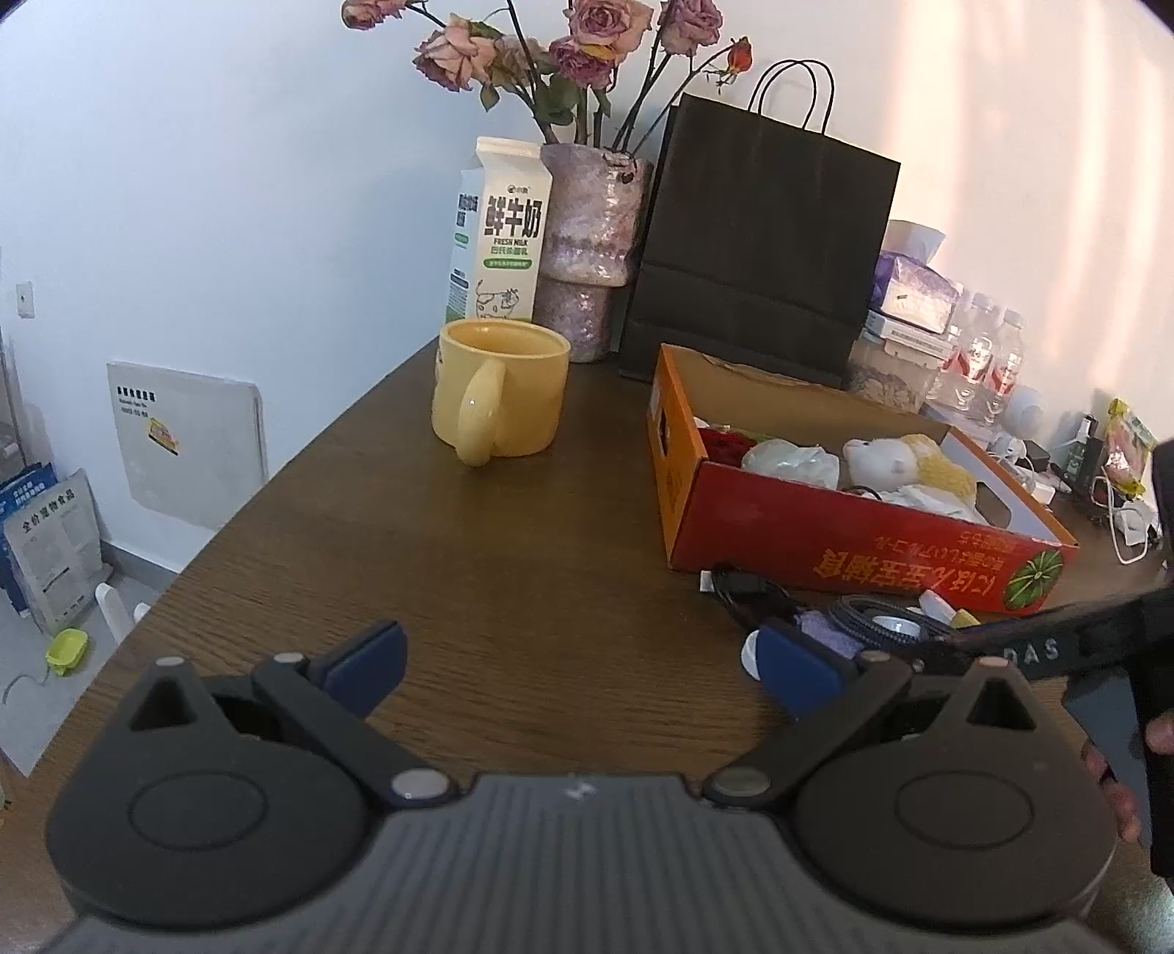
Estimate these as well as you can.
If the camera had to face the red cardboard box at pixel 808,538 squarely, which way would it rotate, right or left? -> Right
Sliding the black paper bag at pixel 768,216 straight sideways out of the frame, which way is the longer trip, right or left? -> Left
Compared with the left side of the image, does the right side show less or more of the black paper bag at pixel 768,216? -> More
If a pan meant to centre the red cardboard box at pixel 808,538 went the wrong way, which edge of the view would the red cardboard box at pixel 808,538 drift toward, left or right? -> Right
